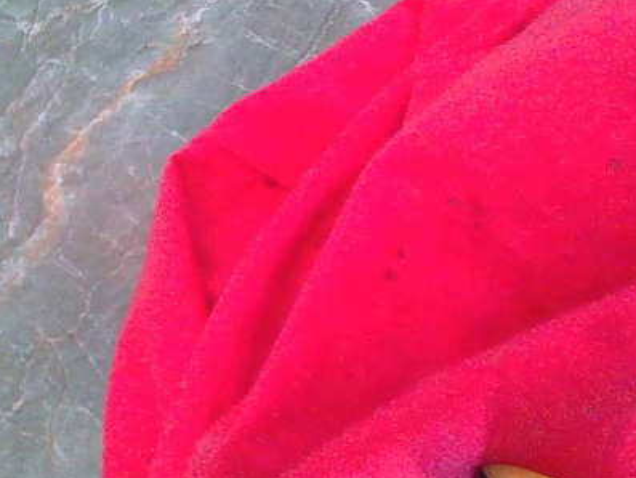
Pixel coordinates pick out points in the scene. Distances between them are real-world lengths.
Input: What's the straight distance from the point at (321, 340) over to the point at (191, 302)? Round it.
Output: 7 centimetres
Input: Is it the point at (303, 377) or the point at (191, 302) that's closer to the camera?
Output: the point at (303, 377)
Input: Can you tell how far the point at (321, 340) is from the camera? Round it.
Output: 12 centimetres
